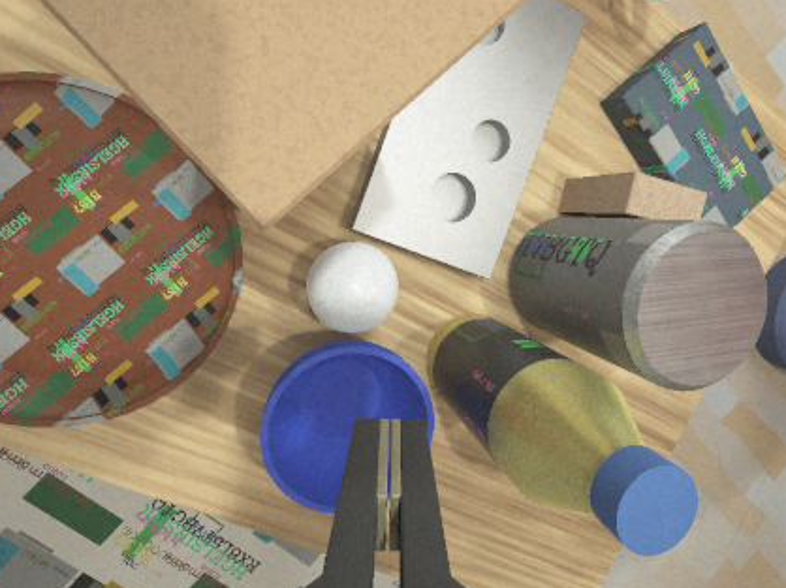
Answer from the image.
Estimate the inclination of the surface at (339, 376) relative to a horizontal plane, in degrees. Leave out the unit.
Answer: 0
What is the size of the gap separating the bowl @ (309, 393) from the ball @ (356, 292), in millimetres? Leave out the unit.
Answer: 4
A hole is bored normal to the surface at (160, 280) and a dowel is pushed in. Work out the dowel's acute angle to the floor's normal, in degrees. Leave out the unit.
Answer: 0
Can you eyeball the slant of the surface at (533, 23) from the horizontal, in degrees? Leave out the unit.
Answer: 0
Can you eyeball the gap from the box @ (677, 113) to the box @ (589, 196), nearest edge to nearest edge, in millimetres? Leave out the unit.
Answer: 18
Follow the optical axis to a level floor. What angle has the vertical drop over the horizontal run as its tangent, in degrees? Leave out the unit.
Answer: 74
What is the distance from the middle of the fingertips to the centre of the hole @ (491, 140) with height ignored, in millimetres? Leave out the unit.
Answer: 133
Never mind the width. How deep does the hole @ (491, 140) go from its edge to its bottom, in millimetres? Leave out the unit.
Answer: 11
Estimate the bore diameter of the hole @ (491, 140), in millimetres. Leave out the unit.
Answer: 23
